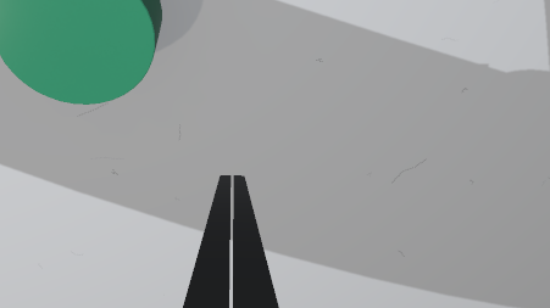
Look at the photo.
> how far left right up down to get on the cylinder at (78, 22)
47 mm to the left, then 17 mm up
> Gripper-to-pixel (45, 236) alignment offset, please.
86 mm to the left, then 97 mm down
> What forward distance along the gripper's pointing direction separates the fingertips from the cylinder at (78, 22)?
roughly 57 mm
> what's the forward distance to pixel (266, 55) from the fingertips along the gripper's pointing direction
roughly 81 mm
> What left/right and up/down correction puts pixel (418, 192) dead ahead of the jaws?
82 mm to the right, then 74 mm down
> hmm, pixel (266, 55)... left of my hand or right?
right
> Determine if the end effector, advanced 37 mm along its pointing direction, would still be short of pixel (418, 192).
yes
